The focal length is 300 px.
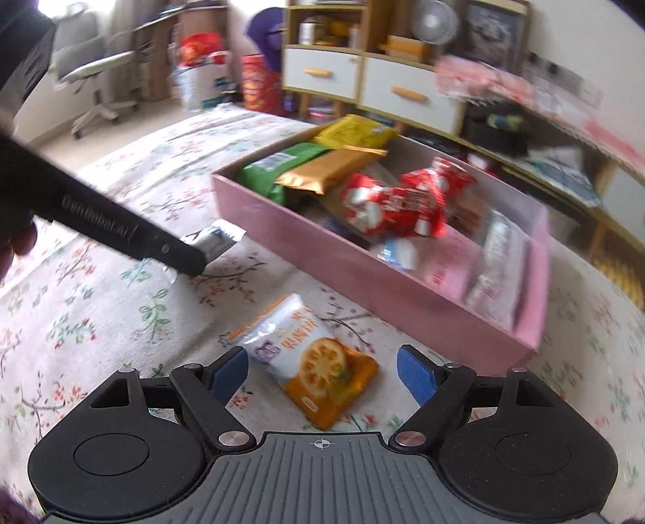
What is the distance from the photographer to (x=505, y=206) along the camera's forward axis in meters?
0.261

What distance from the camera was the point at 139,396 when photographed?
0.220 ft

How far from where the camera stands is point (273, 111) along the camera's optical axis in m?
1.310

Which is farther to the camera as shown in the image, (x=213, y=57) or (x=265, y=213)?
(x=213, y=57)

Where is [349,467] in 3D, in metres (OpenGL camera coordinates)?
(0.005, -0.036, -0.049)

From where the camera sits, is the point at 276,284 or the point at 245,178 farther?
the point at 245,178

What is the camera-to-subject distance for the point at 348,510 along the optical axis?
38 millimetres

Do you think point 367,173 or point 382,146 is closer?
point 367,173

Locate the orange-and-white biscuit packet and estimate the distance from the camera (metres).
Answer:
(311, 359), 0.152 metres

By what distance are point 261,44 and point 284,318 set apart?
54.93 inches

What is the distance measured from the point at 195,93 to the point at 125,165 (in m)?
1.509

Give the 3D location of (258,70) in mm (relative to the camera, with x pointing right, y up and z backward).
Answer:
(-309, 990, -1166)

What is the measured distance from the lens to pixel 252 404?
14.4cm

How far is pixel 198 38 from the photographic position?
1.180 m

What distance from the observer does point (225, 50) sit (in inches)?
55.42

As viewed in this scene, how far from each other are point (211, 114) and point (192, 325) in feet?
1.424

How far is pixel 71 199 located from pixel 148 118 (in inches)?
79.27

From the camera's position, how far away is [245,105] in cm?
136.5
